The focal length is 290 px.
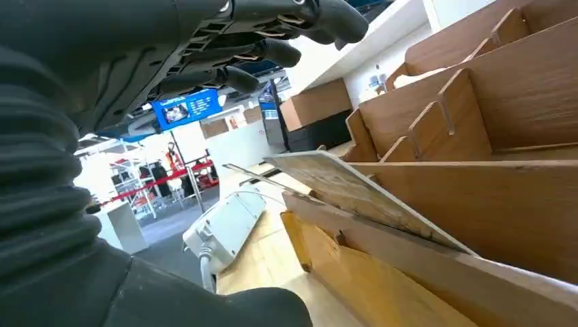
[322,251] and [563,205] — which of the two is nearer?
[563,205]

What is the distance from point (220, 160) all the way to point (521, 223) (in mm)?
1541

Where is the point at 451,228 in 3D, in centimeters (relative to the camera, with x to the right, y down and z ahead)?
(5.6, 2.2, 10.5)

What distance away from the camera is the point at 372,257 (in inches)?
4.67

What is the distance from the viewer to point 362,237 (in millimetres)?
121

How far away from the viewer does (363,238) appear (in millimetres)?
120

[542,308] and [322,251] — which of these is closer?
[542,308]

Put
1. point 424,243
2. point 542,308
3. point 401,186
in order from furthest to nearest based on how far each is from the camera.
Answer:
1. point 401,186
2. point 424,243
3. point 542,308

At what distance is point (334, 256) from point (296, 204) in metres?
0.046

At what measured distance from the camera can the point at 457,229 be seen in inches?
4.04

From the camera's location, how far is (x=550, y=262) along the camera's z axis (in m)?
0.078

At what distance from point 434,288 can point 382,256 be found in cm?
2.5

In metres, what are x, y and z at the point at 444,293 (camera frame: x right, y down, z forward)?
(0.043, 0.036, 0.084)

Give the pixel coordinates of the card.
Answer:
[354,194]

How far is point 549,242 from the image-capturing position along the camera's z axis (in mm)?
76

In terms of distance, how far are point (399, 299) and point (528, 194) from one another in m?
0.059

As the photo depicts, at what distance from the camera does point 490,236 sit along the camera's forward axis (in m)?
0.092

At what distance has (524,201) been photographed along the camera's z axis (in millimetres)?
77
